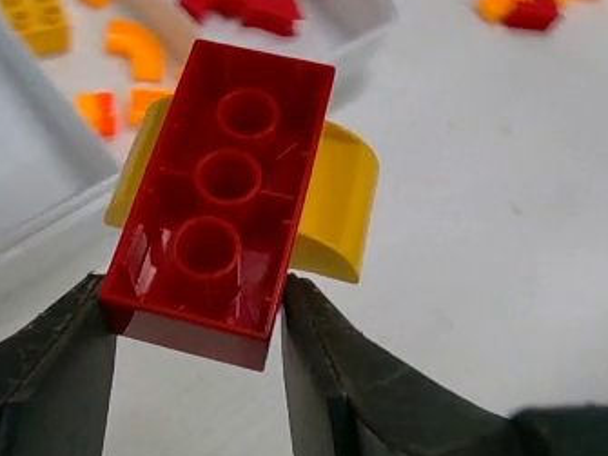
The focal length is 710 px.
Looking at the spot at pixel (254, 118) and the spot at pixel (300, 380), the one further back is the spot at pixel (254, 118).
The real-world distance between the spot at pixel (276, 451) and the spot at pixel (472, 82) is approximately 10.0 inches.
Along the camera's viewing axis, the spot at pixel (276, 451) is 12.4 inches out.
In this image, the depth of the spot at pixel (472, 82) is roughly 17.5 inches.
